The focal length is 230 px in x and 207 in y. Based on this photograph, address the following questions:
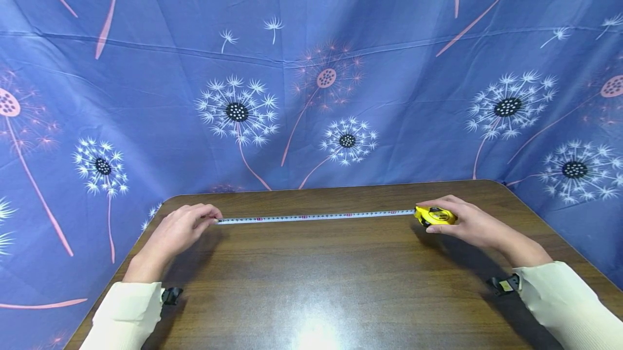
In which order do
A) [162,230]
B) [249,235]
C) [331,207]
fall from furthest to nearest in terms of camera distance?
[331,207] > [249,235] > [162,230]

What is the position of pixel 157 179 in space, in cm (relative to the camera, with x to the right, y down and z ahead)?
(-41.1, 1.2, 62.6)

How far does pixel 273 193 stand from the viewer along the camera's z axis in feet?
2.27

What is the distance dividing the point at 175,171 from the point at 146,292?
0.37 meters

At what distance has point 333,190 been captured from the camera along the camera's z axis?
696 mm

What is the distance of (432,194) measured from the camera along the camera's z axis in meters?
0.65

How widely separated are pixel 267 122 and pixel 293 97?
91 mm

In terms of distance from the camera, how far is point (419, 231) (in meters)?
0.54

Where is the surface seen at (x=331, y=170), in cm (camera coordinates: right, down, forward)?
(7.4, -1.5, 64.1)

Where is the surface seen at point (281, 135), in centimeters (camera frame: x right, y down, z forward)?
(-5.9, -10.7, 54.3)

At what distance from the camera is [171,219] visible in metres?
0.42

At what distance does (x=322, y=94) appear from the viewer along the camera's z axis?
482 millimetres

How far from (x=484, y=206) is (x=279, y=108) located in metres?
0.60

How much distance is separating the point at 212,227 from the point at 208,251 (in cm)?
7.3

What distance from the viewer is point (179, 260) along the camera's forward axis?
0.52 metres

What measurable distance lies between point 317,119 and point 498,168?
56.6cm

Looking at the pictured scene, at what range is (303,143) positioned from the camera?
575 millimetres

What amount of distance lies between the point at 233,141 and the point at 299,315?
1.439ft

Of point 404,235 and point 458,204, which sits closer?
point 458,204

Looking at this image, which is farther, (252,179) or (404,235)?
(252,179)

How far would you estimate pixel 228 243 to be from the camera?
548 millimetres

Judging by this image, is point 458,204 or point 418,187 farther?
point 418,187

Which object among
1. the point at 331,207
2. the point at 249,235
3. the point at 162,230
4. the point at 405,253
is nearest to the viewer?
the point at 162,230
